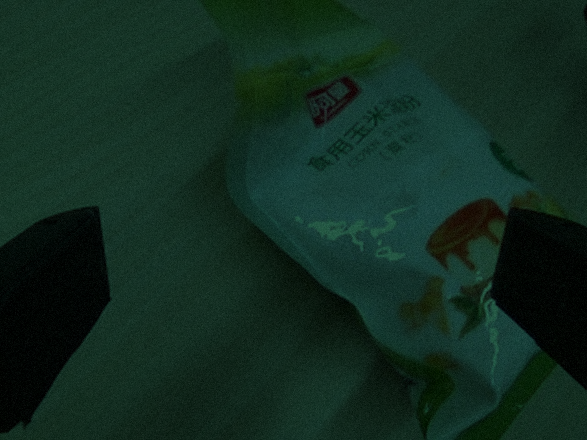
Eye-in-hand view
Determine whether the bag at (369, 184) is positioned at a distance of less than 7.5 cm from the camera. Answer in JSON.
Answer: {"estimate": false}
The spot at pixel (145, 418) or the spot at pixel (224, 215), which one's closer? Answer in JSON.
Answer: {"estimate": "spot at pixel (145, 418)"}
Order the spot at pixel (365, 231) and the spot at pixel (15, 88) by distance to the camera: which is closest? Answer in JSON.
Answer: {"estimate": "spot at pixel (365, 231)"}
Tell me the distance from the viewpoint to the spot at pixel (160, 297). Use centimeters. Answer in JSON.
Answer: {"estimate_cm": 16.6}
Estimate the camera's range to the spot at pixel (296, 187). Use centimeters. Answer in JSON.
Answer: {"estimate_cm": 16.7}
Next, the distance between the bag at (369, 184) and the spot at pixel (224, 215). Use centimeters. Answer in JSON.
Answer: {"estimate_cm": 6.9}
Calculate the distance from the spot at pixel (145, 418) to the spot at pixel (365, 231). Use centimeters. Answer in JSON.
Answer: {"estimate_cm": 11.0}
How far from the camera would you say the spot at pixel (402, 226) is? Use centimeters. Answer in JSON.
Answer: {"estimate_cm": 15.5}
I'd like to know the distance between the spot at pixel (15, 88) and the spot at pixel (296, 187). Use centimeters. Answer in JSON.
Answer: {"estimate_cm": 14.8}
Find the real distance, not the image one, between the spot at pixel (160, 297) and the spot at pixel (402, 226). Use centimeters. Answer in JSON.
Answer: {"estimate_cm": 10.3}
